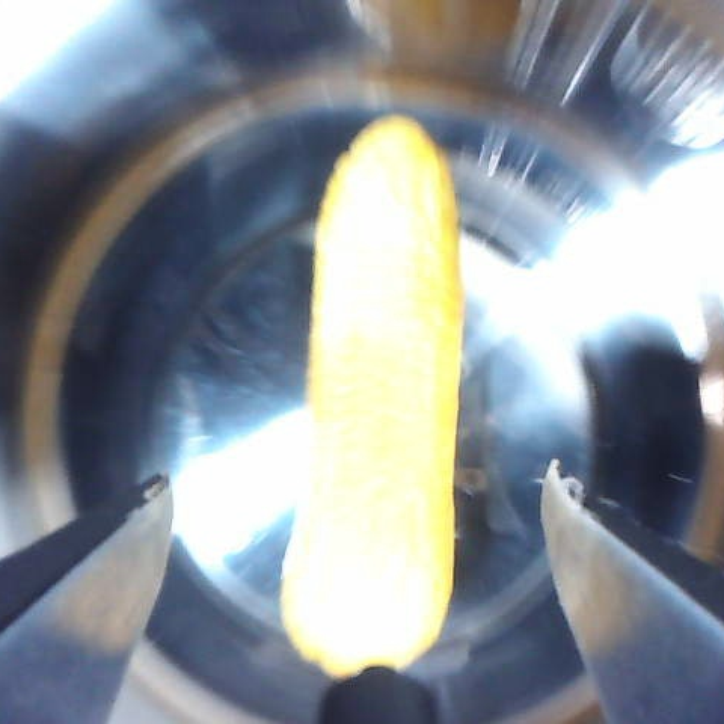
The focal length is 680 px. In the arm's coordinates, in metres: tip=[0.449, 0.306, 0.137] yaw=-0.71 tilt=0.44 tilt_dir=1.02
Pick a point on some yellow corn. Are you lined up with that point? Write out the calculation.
Yellow corn: at (380, 392)
Spot straight below the gripper: (377, 474)
Offset right in the image ≈ 0.000 m
Offset up in the image ≈ 0.020 m
Image right, in the arm's axes = (cos(yaw), sin(yaw)) = (cos(-0.71), sin(-0.71)) = (0.758, -0.652)
Image up, in the arm's axes = (-sin(yaw), cos(yaw)) = (0.652, 0.758)
Move = offset right * image right + offset up * image up = 0.000 * (0.758, -0.652) + 0.020 * (0.652, 0.758) = (0.013, 0.015) m
Target = tip + move = (0.449, 0.306) + (0.013, 0.015) = (0.462, 0.321) m
Length of the move = sqrt(0.013^2 + 0.015^2) = 0.01985 m
Lined up (within 0.02 m)? 0.01985 < 0.02, so yes
